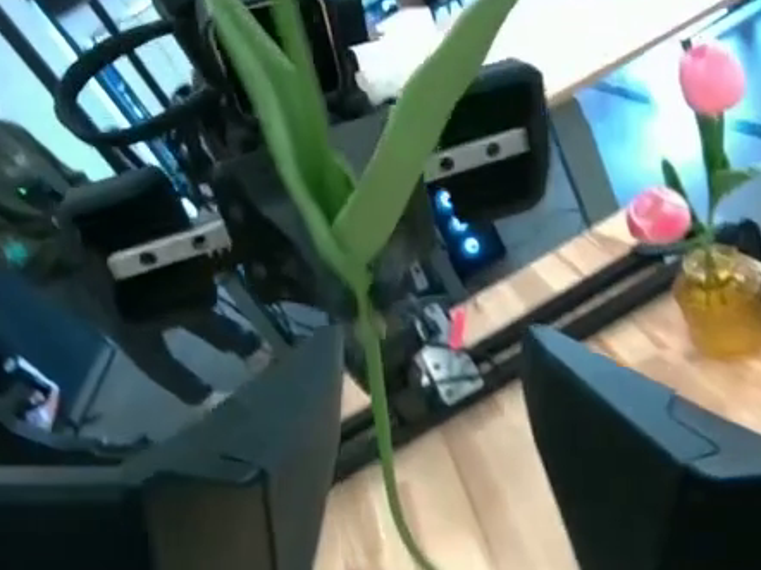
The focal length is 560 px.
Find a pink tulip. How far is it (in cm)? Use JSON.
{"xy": [711, 73], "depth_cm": 31.8}
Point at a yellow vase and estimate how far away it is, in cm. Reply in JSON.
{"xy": [718, 281], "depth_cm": 49.4}
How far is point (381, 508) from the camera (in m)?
0.589
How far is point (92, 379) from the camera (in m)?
3.381
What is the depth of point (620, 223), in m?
0.771
